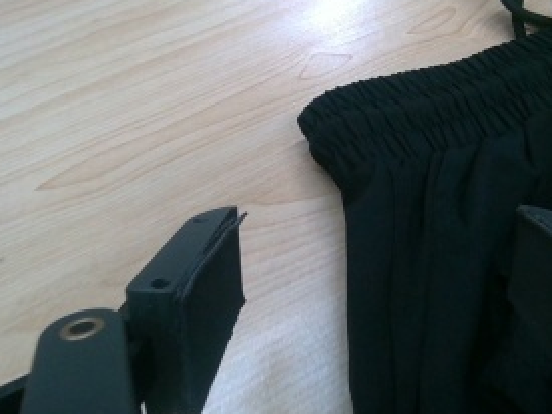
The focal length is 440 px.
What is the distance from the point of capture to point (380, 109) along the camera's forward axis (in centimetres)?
18.1

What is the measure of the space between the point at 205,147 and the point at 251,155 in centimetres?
2.1

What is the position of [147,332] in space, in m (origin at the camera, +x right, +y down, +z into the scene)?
(-0.020, 0.020, 0.072)

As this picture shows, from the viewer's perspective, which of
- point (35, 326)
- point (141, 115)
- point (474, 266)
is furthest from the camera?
point (141, 115)

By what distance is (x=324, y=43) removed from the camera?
22.8 cm

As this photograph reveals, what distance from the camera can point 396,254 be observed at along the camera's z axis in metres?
0.16

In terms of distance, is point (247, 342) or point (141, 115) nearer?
point (247, 342)

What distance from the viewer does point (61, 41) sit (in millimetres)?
241

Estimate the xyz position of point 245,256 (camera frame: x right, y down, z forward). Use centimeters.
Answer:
(-1.1, 1.9, 17.1)

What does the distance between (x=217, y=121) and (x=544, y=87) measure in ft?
0.50

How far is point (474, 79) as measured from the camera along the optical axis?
19.1 centimetres

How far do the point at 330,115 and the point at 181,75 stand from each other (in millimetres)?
84

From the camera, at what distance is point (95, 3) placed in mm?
256

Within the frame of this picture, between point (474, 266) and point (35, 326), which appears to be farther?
point (35, 326)

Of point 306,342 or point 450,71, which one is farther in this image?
point 450,71

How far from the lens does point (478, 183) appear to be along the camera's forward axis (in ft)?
0.53

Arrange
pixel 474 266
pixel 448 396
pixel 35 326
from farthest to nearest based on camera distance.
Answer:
pixel 35 326 > pixel 474 266 > pixel 448 396

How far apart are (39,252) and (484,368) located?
0.17 metres

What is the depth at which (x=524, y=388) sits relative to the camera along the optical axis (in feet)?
0.37

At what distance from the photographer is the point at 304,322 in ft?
0.51

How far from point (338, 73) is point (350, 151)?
0.06 meters

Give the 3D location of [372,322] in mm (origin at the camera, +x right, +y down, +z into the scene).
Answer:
(31, 37, 137)

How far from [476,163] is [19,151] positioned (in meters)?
0.20
